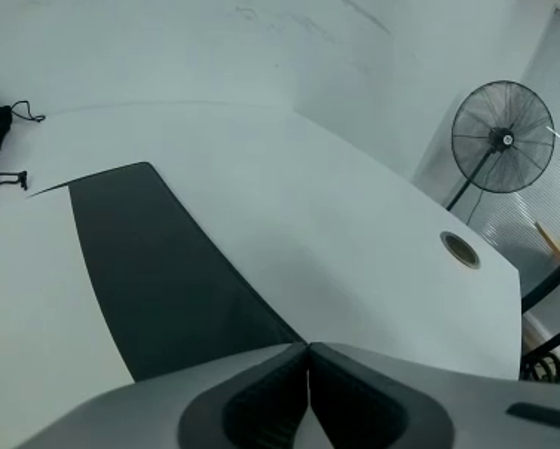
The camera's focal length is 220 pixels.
pixel of the fan = <505, 140>
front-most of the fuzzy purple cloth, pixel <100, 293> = Not in view
pixel <256, 189> camera depth = 22.4 cm
estimated depth of pixel <164, 237> = 14.6 cm
